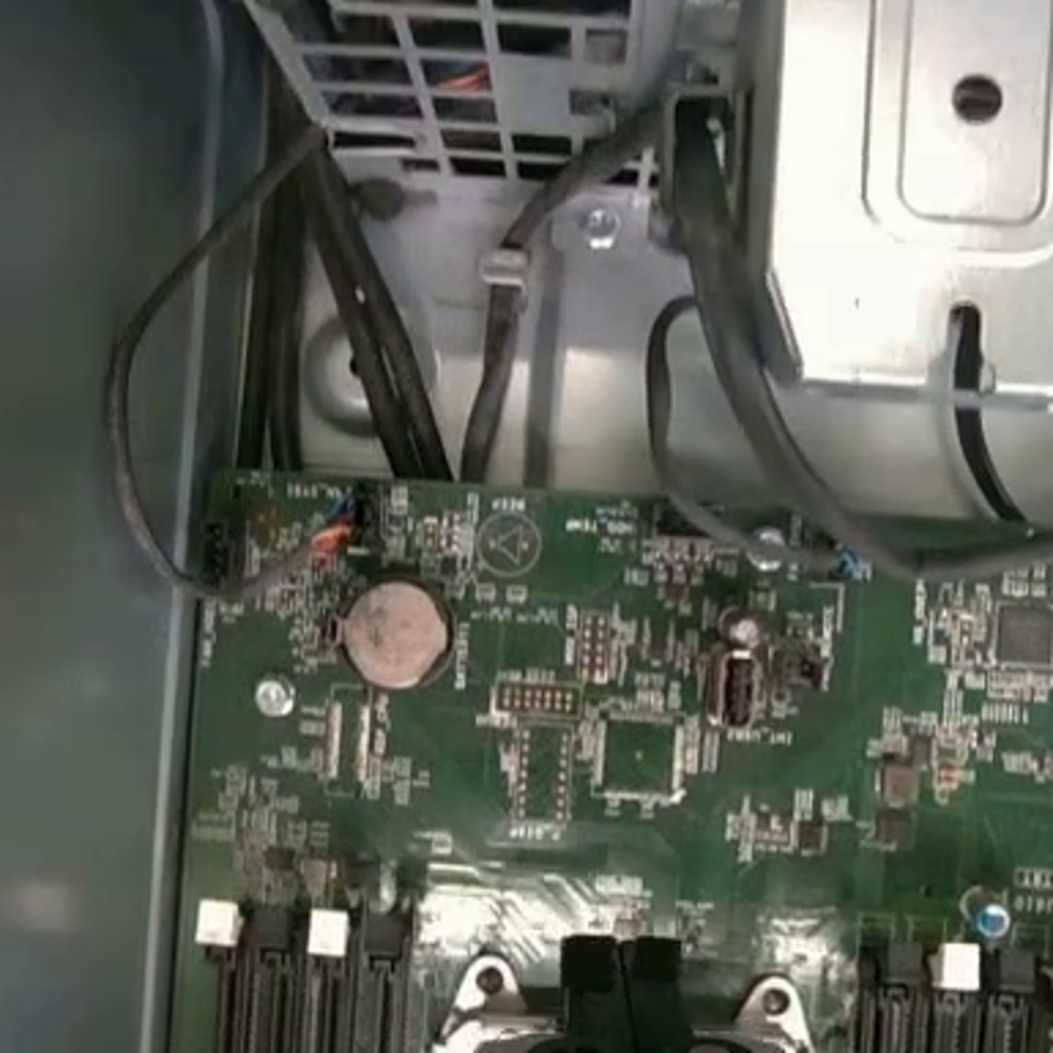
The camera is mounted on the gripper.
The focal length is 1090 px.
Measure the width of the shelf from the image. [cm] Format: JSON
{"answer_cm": null}

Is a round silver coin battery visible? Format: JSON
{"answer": true}

